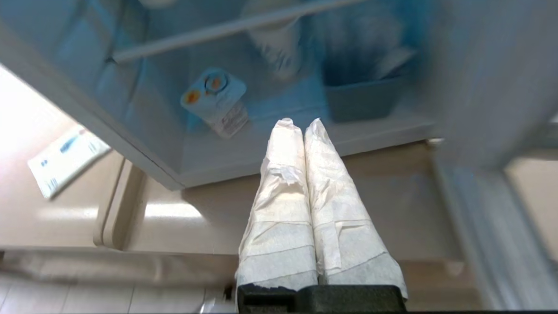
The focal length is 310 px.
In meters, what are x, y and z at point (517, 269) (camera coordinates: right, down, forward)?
(0.211, 0.100, 0.274)

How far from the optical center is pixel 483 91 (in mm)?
242

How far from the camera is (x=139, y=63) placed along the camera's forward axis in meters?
0.322

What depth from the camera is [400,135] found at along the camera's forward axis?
14.35 inches

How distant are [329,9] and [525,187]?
299mm

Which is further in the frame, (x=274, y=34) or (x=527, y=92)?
(x=274, y=34)

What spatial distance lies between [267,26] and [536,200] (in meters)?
0.356

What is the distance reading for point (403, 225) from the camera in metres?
0.358

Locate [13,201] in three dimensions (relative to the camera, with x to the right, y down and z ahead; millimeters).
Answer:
(-421, 70, 483)

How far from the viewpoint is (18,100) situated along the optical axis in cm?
60.2

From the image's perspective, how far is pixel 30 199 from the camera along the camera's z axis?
47.8 cm

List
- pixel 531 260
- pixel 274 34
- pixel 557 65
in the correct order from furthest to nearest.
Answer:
pixel 274 34 > pixel 531 260 > pixel 557 65

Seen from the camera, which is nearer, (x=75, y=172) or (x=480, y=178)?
(x=480, y=178)

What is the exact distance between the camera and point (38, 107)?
1.909 ft

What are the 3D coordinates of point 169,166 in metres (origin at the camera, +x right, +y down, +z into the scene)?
(-0.131, 0.012, 0.367)

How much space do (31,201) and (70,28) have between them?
0.369m

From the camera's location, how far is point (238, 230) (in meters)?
0.392

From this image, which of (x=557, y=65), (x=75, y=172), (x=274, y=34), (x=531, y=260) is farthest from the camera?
(x=75, y=172)

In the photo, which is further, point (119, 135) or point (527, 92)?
point (119, 135)

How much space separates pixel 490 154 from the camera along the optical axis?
27.6 cm

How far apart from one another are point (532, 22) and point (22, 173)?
2.198 ft

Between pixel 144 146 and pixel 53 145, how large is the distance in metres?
0.310

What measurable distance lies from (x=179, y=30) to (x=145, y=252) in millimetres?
283
